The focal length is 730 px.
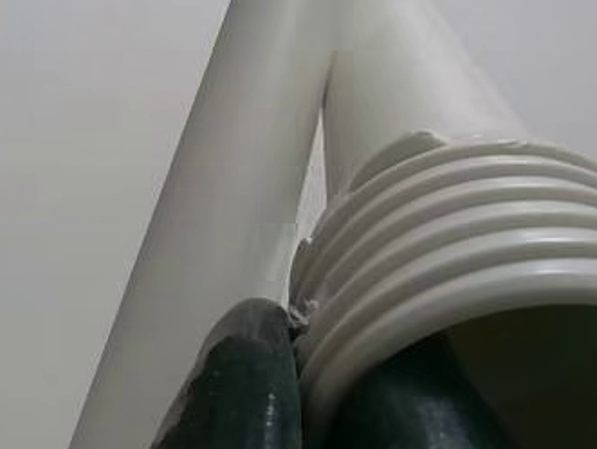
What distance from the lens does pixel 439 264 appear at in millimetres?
69

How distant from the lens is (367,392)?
0.221ft

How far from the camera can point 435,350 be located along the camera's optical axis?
7.0cm

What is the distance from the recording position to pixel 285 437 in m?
0.062

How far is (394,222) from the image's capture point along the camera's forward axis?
7.5 centimetres

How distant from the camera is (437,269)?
0.068m

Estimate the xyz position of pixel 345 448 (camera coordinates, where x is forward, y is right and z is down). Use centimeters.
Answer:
(6.7, 0.4, 2.1)

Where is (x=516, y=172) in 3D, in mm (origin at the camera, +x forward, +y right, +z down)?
(78, 22, -5)

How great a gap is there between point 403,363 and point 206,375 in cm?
1.8

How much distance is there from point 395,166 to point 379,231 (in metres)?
0.013

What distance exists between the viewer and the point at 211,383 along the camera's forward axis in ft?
0.215

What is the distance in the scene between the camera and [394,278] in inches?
2.76

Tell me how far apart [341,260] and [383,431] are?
0.071 feet

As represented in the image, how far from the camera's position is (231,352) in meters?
0.068

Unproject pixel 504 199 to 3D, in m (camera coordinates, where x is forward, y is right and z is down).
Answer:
(0.074, 0.020, -0.002)

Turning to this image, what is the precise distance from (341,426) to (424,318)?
0.013m
